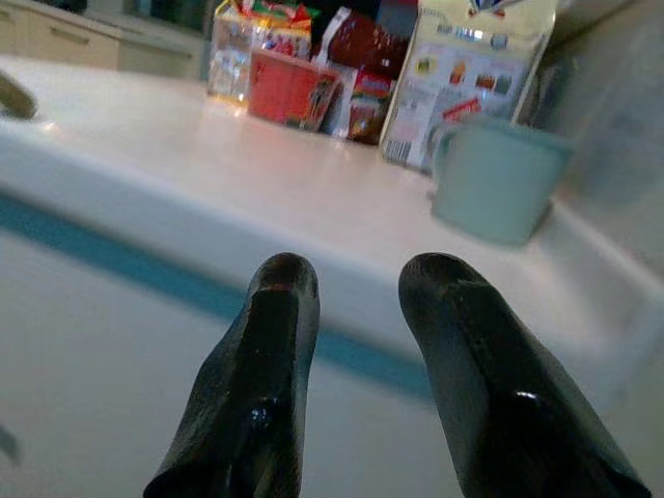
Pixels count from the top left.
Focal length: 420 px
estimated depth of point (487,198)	26 cm
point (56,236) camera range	26 cm
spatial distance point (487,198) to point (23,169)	27 cm
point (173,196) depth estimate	22 cm
